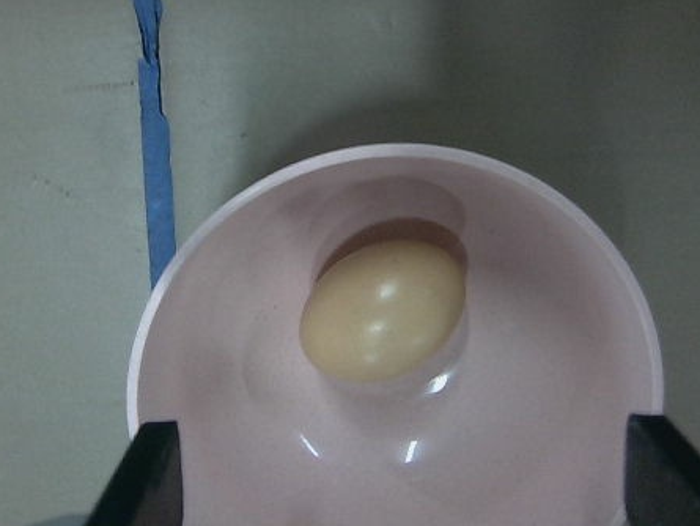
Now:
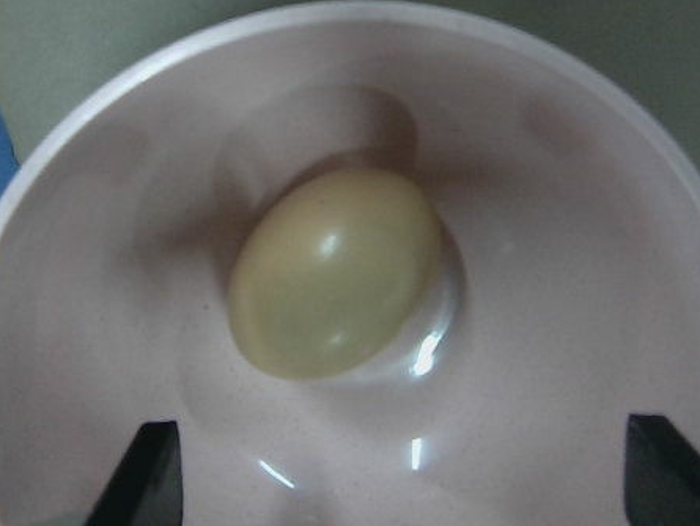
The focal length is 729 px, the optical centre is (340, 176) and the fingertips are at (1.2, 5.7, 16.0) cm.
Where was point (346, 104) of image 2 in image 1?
[422, 194]
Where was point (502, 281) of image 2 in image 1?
[495, 347]
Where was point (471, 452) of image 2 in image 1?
[438, 464]
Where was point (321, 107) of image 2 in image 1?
[407, 192]
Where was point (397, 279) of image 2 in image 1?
[428, 327]
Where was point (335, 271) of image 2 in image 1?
[390, 311]
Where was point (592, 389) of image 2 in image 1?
[538, 440]
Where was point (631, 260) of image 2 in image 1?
[591, 357]
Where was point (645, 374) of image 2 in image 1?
[580, 437]
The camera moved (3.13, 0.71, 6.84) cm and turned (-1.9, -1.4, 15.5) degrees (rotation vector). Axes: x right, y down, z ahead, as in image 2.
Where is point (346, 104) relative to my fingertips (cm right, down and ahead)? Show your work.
In image 1: (422, 194)
Lens distortion: small
Corrected for the turn = (422, 194) rotated by (1.9, 1.4, -15.5) degrees = (438, 145)
Disparity in x = 438 - 346 = 92 px
Pixels from centre = 438 - 340 = 98 px
Depth = (focal length × move right - pixels from centre × move ahead) / disparity = (729 × 3.13 - 98 × 6.84) / 92 = (2281.77 - 670.32) / 92 = 1611.45 / 92 = 17.5 cm
Right of the camera = (x - centre x) × depth / focal length = (346 - 340) × 17.5 / 729 = 0.1 cm
Down from the camera = (y - centre y) × depth / focal length = (104 - 176) × 17.5 / 729 = -1.7 cm
Offset = (right, down, depth) - fingertips = (0.1, -1.7, 17.5) - (1.2, 5.7, 16.0) = (-1.1, -7.4, 1.5) cm
Between the fingers? no
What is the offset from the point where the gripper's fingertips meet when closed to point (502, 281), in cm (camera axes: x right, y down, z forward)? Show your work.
In image 1: (495, 347)
Lens distortion: small
Corrected for the turn = (495, 347) rotated by (1.9, 1.4, -15.5) degrees = (549, 273)
Disparity in x = 549 - 502 = 47 px
Pixels from centre = 549 - 340 = 209 px
Depth = (focal length × move right - pixels from centre × move ahead) / disparity = (729 × 3.13 - 209 × 6.84) / 47 = (2281.77 - 1429.56) / 47 = 852.21 / 47 = 18.1 cm
Right of the camera = (x - centre x) × depth / focal length = (502 - 340) × 18.1 / 729 = 4.0 cm
Down from the camera = (y - centre y) × depth / focal length = (281 - 176) × 18.1 / 729 = 2.6 cm
Offset = (right, down, depth) - fingertips = (4.0, 2.6, 18.1) - (1.2, 5.7, 16.0) = (2.8, -3.1, 2.1) cm
Between the fingers? no
